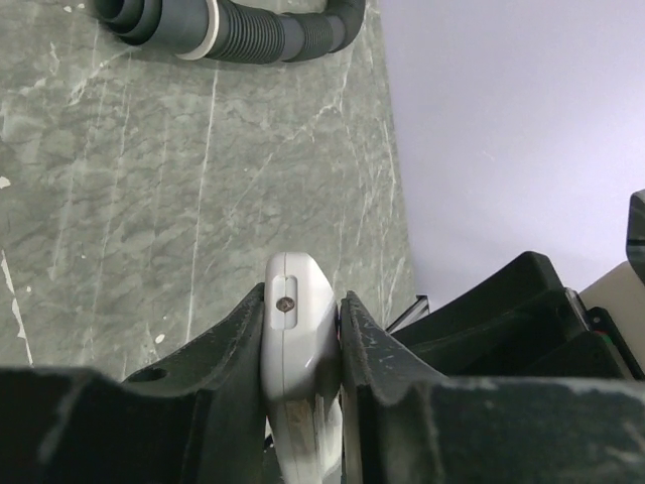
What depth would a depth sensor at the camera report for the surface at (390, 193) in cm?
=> about 69.6 centimeters
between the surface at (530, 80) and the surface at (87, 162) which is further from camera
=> the surface at (530, 80)
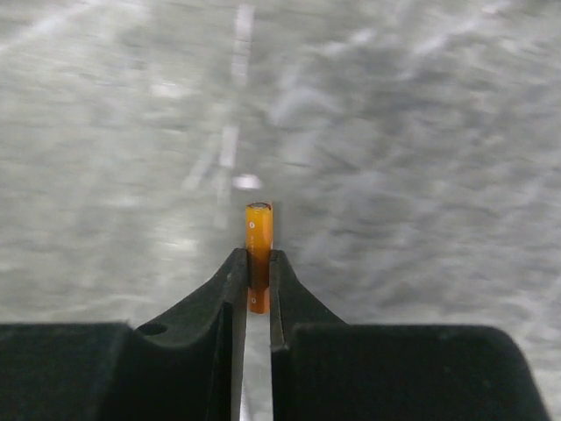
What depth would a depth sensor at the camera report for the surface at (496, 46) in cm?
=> about 13.7 centimeters
